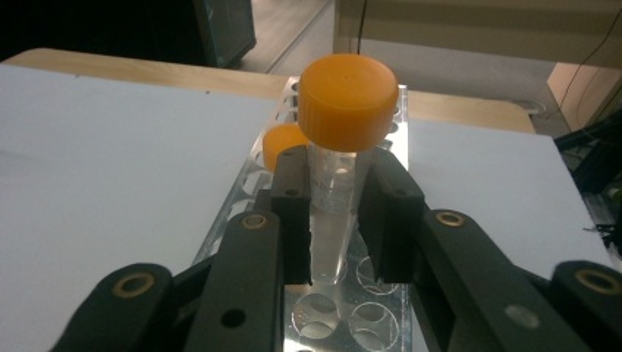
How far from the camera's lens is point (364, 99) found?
62 millimetres

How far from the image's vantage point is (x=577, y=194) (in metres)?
0.281

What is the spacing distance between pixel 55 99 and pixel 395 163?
470mm

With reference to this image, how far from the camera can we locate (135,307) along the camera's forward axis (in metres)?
0.053

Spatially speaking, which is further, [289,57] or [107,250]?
[289,57]

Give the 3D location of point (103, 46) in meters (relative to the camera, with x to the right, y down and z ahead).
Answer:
(-0.778, -0.488, 1.189)

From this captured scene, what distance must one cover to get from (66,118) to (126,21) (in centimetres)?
108.2

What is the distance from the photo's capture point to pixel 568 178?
0.295 m

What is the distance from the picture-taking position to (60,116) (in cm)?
36.8

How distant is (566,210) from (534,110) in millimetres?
1662

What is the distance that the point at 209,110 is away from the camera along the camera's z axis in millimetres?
376

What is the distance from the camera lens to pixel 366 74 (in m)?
0.066

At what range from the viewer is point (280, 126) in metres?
0.126

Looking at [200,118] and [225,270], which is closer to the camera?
[225,270]

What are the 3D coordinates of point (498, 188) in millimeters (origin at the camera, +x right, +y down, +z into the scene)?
(169, 11, 286)

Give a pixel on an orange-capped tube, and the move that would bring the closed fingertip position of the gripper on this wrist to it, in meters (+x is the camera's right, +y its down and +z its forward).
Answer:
(338,157), offset (-0.003, -0.011, -0.040)

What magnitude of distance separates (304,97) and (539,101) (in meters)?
2.044
